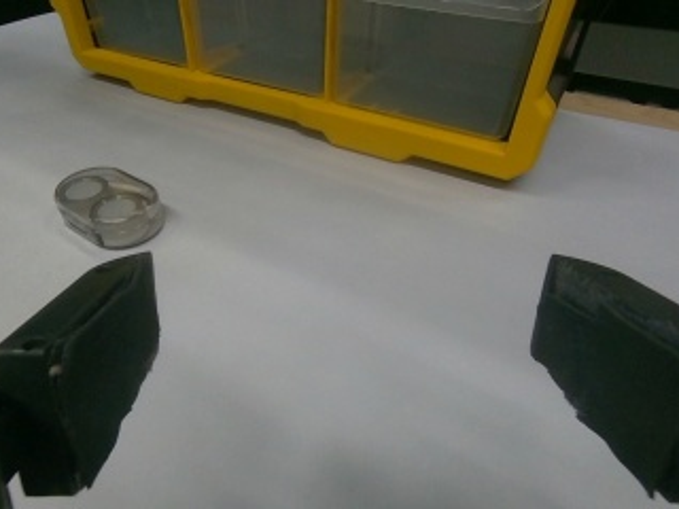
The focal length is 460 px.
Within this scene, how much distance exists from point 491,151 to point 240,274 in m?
0.159

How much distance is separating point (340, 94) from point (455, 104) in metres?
0.076

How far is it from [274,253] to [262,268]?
0.012 metres

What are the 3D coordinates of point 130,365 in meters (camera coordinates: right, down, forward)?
(-0.037, 0.020, 0.078)

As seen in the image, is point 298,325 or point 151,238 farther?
point 151,238

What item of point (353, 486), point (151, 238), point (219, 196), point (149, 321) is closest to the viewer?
point (149, 321)

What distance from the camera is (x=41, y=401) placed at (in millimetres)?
59

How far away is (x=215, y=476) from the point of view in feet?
0.498

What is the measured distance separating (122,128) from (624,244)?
0.332 metres

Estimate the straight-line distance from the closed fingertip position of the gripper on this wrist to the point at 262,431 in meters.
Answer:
0.082

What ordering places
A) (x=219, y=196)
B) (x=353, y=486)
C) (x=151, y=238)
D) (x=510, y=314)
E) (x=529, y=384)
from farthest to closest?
(x=219, y=196)
(x=151, y=238)
(x=510, y=314)
(x=529, y=384)
(x=353, y=486)

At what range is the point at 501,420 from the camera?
0.566 ft

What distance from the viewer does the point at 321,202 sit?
0.269 metres

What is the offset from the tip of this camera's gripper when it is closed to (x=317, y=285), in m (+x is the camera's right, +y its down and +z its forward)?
(-0.010, 0.008, 0.107)

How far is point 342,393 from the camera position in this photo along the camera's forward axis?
17.8 centimetres

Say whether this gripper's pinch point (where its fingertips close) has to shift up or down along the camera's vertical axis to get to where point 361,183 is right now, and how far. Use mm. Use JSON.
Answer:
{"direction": "up", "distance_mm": 50}

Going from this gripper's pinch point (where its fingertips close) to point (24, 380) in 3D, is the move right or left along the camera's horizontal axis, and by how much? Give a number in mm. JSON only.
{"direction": "left", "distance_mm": 41}

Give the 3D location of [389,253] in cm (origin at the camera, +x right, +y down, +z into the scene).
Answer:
(2.5, -0.1, 23.8)

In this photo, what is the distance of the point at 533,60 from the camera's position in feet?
0.787

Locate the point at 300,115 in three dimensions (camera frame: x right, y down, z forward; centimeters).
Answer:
(-2.8, -9.7, 32.1)

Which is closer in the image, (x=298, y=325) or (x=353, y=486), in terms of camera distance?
(x=353, y=486)

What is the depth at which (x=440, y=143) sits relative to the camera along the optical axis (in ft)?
0.926

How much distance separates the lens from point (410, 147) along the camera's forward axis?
0.293 metres

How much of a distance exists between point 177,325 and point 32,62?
39.4cm

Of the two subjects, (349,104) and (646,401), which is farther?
(349,104)

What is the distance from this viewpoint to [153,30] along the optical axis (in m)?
0.351

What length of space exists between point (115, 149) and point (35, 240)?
0.098 meters
